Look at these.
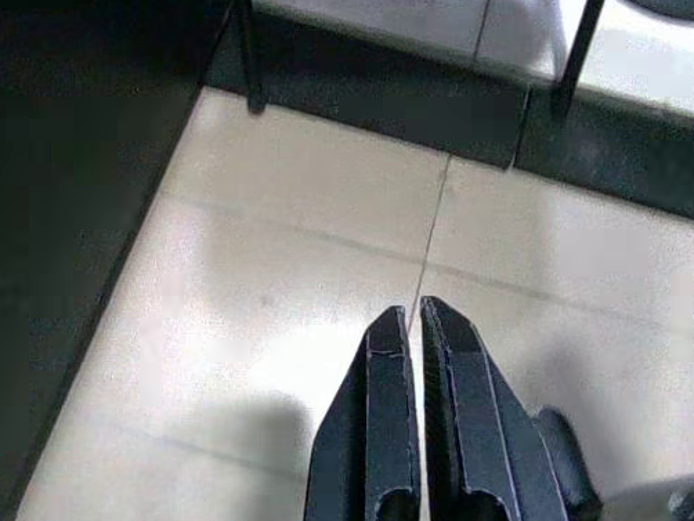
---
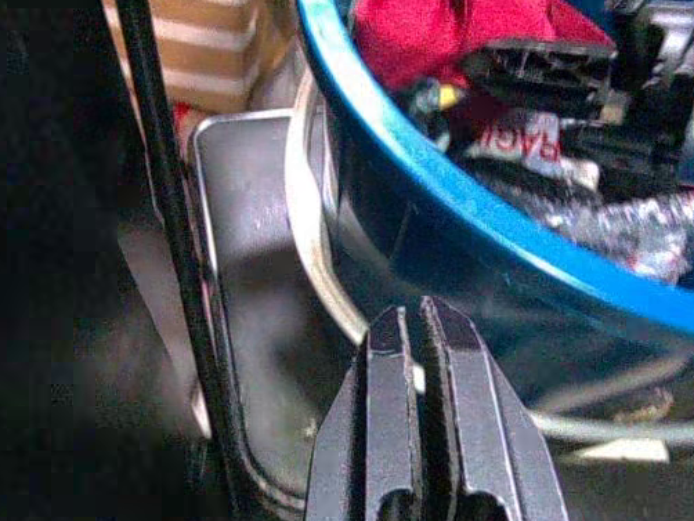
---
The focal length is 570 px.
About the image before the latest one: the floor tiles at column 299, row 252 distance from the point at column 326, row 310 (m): 0.083
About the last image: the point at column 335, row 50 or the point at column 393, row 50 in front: point at column 335, row 50
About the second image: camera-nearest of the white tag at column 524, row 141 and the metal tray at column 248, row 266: white tag
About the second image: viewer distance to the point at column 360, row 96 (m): 0.178
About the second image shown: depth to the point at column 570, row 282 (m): 0.156
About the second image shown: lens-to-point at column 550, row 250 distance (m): 0.159
